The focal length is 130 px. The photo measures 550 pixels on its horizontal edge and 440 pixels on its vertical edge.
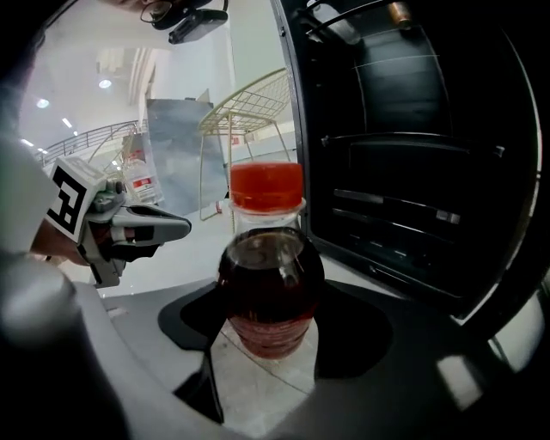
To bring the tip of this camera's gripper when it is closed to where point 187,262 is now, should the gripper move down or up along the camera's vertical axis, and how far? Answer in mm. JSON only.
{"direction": "down", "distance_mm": 90}

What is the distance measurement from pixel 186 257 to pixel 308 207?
40.5 cm

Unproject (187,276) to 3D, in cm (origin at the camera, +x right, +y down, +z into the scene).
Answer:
(-22.7, 16.1, 29.4)

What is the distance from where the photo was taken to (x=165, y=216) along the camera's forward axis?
0.155 m

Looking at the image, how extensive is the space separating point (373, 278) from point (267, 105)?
109.9 centimetres

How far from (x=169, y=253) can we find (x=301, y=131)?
0.561 meters

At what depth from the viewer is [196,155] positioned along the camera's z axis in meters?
0.798

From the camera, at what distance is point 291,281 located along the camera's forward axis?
57mm

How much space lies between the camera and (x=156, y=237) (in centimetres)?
12.3

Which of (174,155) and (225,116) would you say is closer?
(225,116)

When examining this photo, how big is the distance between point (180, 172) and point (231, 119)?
2.012 feet

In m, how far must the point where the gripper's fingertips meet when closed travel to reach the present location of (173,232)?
0.133

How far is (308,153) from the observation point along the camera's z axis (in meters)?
0.239

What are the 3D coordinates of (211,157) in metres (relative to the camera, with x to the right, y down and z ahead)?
(-0.466, -0.452, 0.895)

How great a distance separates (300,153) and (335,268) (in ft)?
0.857

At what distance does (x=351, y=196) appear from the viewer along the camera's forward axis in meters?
0.237

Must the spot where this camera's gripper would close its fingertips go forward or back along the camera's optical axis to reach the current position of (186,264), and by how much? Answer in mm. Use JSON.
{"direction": "forward", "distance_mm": 236}

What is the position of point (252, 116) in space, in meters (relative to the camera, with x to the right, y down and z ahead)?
(-0.077, -0.380, 0.418)

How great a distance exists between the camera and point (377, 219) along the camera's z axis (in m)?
0.213

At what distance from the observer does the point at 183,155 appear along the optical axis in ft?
2.388

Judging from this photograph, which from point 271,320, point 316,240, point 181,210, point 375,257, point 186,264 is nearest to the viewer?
point 271,320

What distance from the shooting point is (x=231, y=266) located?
0.064m

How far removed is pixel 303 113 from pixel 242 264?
0.911ft

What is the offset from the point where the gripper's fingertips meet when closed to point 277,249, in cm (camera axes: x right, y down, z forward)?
(0.9, -3.8, -4.8)

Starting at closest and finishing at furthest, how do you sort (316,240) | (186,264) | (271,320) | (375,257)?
(271,320)
(375,257)
(316,240)
(186,264)

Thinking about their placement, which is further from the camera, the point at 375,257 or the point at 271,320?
the point at 375,257
